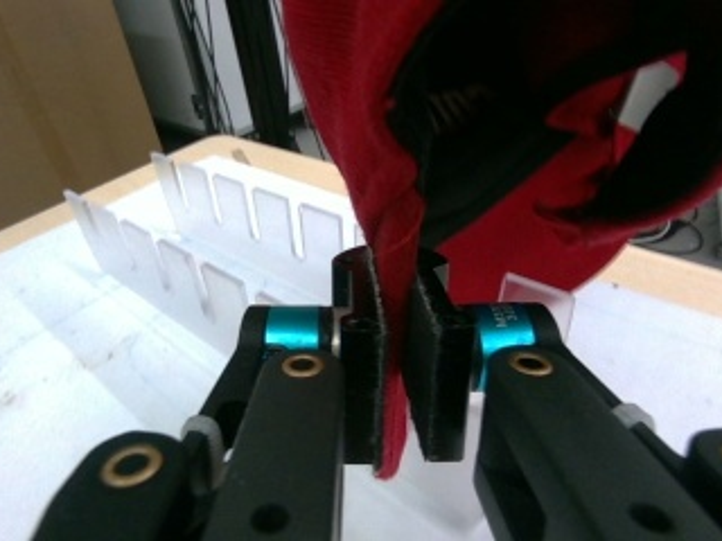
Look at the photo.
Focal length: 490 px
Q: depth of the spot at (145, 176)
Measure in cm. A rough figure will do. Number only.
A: 51
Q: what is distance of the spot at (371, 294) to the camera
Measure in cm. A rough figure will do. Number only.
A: 9
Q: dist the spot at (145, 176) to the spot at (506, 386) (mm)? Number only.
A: 525
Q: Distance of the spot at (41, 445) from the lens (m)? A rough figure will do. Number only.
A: 0.23
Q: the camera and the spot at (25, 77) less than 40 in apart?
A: no
